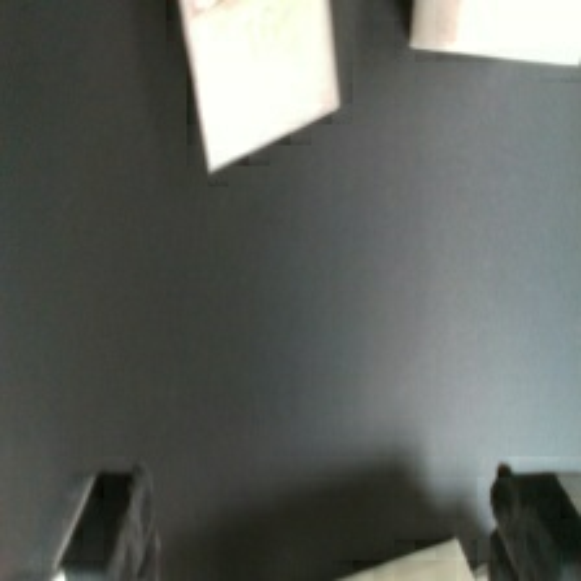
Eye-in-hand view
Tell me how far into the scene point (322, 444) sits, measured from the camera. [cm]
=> Somewhere near 14.2 centimeters.
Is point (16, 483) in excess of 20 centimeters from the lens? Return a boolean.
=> false
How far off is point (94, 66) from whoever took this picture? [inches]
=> 4.5 inches or so.
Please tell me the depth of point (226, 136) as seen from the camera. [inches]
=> Roughly 3.6 inches.
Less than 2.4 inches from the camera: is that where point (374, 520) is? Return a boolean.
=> false
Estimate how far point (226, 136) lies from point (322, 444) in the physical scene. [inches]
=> ~2.9 inches
